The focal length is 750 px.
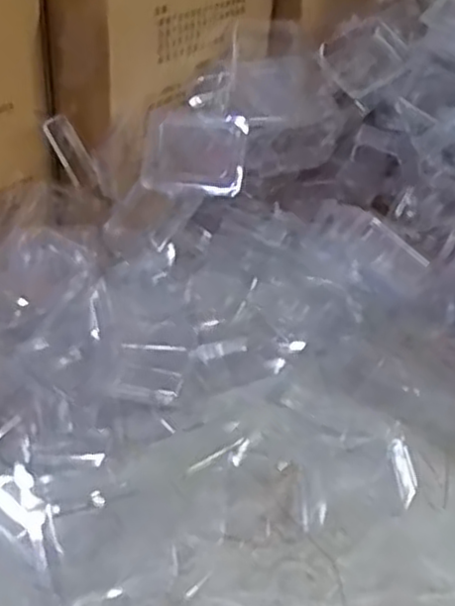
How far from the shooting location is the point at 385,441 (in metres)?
0.570

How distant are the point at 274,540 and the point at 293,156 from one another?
0.407 meters

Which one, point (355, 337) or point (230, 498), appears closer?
point (230, 498)

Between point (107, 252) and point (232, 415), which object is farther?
point (107, 252)

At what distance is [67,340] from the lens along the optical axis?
0.615 metres

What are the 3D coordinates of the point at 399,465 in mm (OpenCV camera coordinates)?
(122, 114, 550)

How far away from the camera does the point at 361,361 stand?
2.086 feet

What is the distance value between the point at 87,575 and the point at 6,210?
33.2cm

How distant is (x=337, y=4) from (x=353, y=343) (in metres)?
0.448

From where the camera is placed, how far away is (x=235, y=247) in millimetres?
785

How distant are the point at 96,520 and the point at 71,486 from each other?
3.5 cm

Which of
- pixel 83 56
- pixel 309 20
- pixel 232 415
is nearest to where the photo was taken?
pixel 232 415

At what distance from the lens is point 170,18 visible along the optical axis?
0.695 m

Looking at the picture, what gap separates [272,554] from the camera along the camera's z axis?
1.595 feet

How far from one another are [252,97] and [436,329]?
0.290 meters

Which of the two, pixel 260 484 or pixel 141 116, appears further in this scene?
pixel 141 116

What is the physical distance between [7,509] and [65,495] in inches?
1.50

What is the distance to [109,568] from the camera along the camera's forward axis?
1.531 feet

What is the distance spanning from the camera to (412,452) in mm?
561

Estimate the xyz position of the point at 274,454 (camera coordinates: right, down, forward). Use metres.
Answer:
(0.033, 0.108, 0.553)

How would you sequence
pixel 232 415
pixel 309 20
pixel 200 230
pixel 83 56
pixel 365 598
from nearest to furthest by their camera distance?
pixel 365 598 → pixel 232 415 → pixel 83 56 → pixel 200 230 → pixel 309 20

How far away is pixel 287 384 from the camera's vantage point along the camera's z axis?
61.4cm

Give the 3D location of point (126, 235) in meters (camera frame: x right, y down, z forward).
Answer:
(-0.096, -0.065, 0.712)
